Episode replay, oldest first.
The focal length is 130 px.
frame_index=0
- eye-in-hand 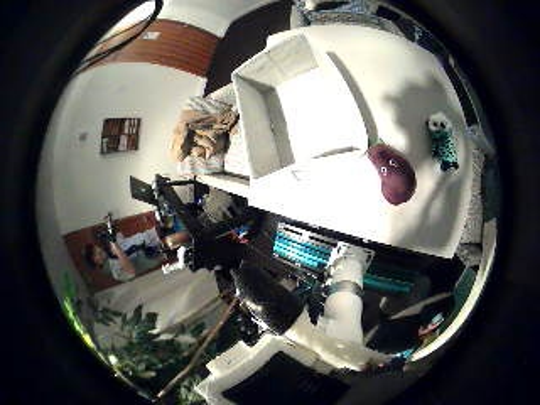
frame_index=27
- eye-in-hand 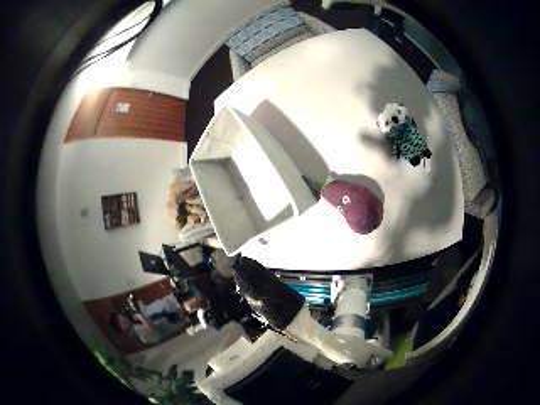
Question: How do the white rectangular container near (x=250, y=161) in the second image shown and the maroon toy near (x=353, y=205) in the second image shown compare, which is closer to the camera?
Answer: the maroon toy

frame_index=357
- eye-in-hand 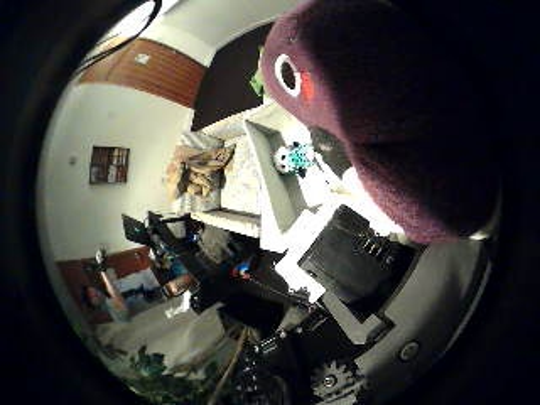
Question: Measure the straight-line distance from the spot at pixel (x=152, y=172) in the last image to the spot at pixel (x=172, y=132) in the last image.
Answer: roughly 82.2 centimeters

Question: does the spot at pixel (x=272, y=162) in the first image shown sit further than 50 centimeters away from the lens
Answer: no

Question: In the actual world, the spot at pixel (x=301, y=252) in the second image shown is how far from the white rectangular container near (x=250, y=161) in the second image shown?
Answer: roughly 33.9 centimeters

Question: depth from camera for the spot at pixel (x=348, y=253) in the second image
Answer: roughly 29.0 centimeters

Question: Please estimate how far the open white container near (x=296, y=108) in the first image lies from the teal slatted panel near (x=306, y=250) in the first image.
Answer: roughly 48.8 centimeters

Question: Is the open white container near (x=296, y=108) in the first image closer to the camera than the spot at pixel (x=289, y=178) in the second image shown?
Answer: no

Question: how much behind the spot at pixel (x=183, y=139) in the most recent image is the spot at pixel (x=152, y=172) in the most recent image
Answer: roughly 82.7 centimeters

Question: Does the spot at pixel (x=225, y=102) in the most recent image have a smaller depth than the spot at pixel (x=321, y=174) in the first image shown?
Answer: no

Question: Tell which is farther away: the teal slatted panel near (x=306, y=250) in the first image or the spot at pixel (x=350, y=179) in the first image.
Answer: the teal slatted panel near (x=306, y=250) in the first image

